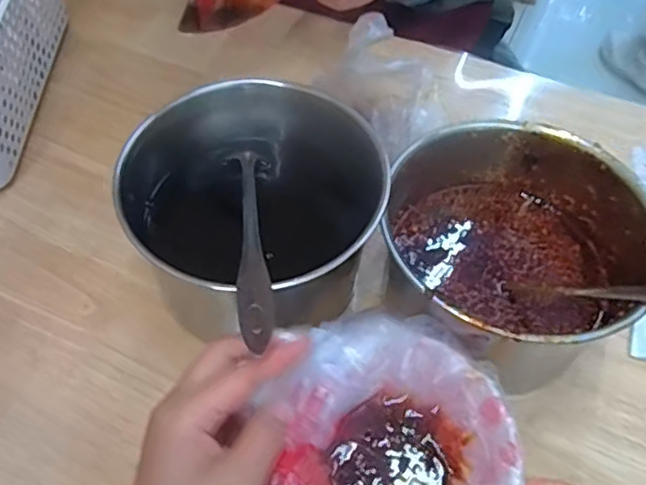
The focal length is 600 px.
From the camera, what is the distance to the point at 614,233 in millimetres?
413

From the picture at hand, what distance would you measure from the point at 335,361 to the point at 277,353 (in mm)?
35

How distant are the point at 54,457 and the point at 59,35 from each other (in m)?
0.421

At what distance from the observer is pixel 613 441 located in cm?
40.7

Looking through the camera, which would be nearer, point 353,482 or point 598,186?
point 353,482

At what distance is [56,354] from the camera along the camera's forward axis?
0.417 meters

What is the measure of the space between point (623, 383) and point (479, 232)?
0.432 ft

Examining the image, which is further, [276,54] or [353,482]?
[276,54]

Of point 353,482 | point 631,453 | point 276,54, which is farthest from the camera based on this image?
point 276,54

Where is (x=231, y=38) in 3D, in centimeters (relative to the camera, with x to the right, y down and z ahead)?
(-9.7, -21.5, 61.6)

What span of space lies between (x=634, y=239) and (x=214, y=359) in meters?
0.264

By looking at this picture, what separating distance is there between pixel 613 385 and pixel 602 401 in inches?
0.56

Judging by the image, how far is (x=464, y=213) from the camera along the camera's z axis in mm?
449

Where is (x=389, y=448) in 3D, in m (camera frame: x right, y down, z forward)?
(0.035, 0.116, 0.354)

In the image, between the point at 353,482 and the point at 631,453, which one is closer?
the point at 353,482

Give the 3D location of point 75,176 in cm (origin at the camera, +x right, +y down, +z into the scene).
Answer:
(-22.2, -5.9, 51.5)

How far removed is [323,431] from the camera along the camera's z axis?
32.7 centimetres

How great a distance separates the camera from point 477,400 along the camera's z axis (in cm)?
36.0

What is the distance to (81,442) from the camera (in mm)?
387

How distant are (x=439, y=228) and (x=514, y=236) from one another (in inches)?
2.00

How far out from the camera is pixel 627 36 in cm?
157.0

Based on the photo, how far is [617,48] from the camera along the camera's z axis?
1.610m

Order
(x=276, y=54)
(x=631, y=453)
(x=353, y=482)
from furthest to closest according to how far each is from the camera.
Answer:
1. (x=276, y=54)
2. (x=631, y=453)
3. (x=353, y=482)
